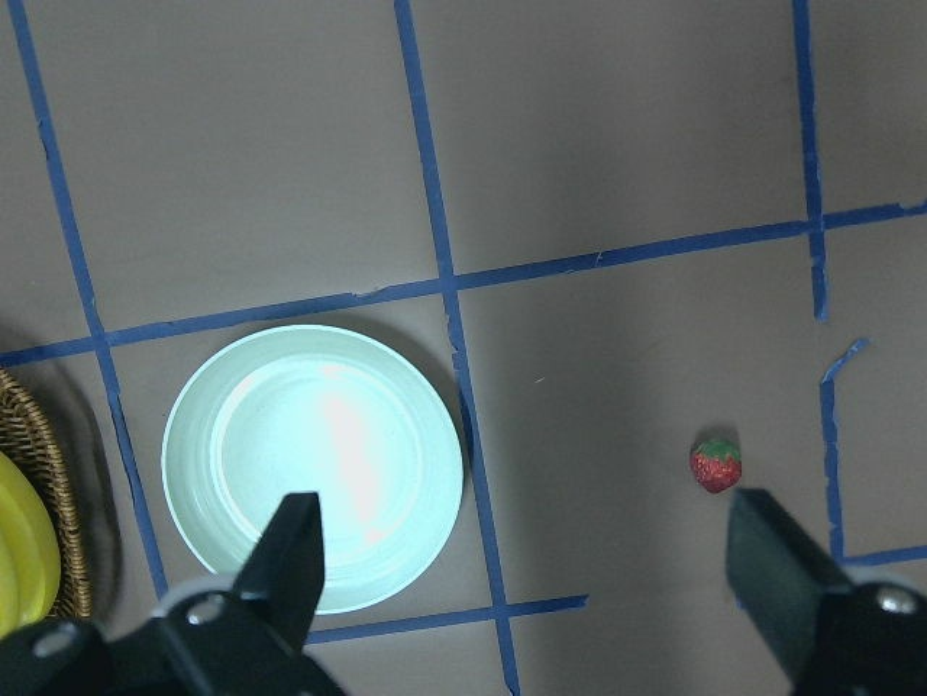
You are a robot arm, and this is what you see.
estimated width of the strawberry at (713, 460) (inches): 1.3
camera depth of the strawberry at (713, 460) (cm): 43.7
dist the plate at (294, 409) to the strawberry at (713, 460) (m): 0.277
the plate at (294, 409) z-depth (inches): 18.0
